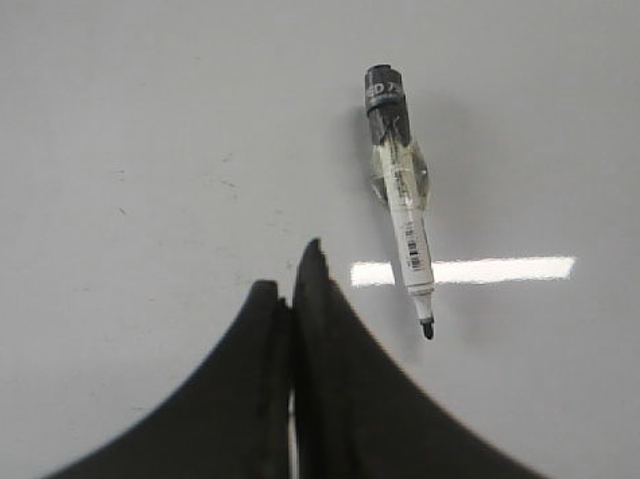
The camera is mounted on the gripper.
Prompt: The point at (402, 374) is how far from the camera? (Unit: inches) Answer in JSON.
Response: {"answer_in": 3.6}

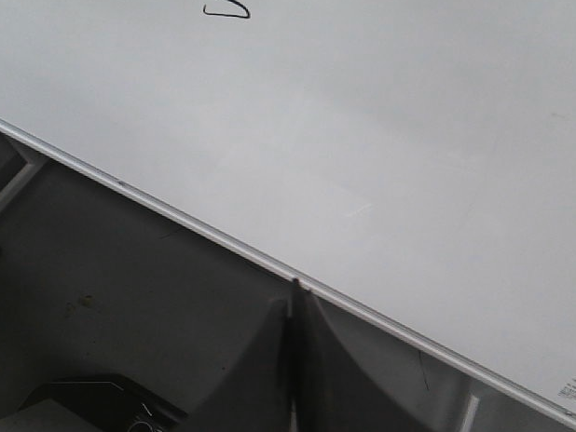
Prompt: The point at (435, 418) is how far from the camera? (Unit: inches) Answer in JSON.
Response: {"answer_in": 43.0}

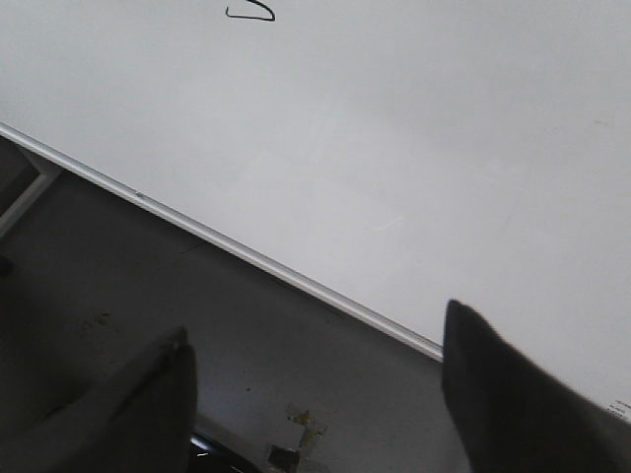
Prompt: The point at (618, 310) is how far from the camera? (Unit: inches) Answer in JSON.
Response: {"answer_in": 15.2}

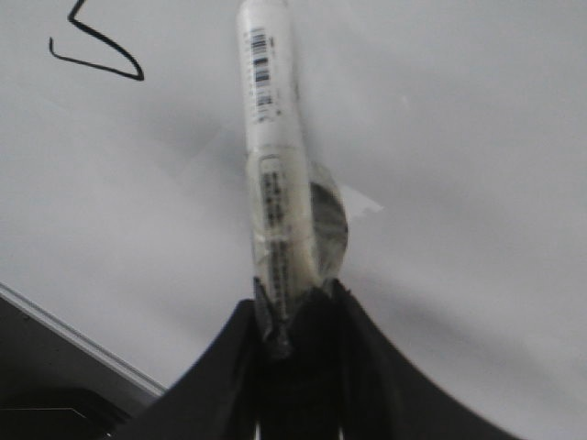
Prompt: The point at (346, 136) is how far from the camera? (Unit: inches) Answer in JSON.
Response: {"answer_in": 5.8}

